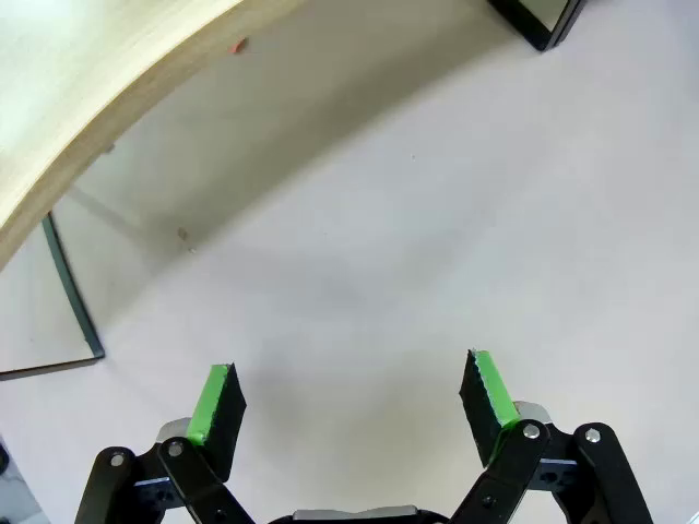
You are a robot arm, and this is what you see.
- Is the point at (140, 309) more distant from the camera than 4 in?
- yep
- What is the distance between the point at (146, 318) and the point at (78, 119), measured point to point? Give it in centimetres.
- Roughly 19.2 cm in a straight line.
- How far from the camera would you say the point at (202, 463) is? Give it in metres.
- It's roughly 0.087 m from the lens.
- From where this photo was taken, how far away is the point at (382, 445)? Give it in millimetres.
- 228 mm from the camera.
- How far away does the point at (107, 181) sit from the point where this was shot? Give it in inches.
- 10.3 in.
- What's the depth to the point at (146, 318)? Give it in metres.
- Depth: 0.250 m.
